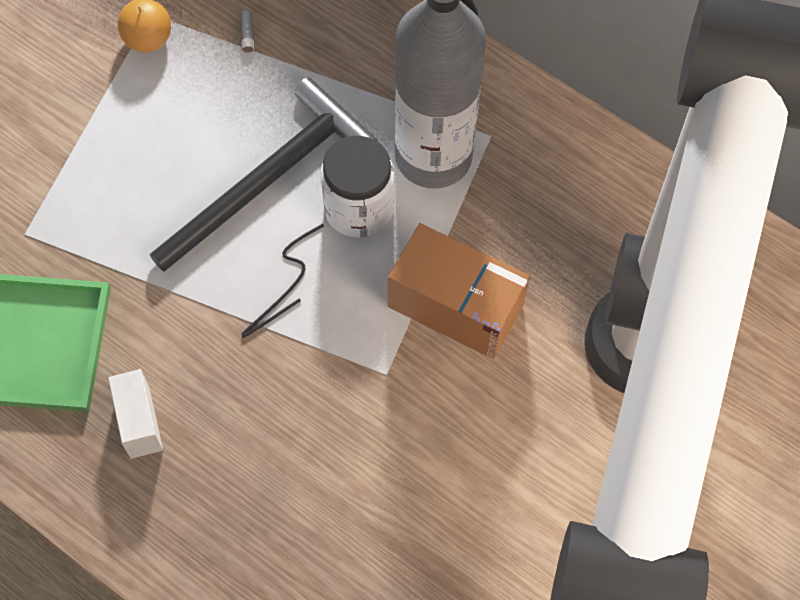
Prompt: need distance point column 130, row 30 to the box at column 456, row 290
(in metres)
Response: ~0.49 meters

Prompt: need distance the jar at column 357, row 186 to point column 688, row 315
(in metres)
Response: ~0.53 meters

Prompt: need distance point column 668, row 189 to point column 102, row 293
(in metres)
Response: ~0.63 meters

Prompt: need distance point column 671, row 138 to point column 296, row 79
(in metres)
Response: ~0.59 meters

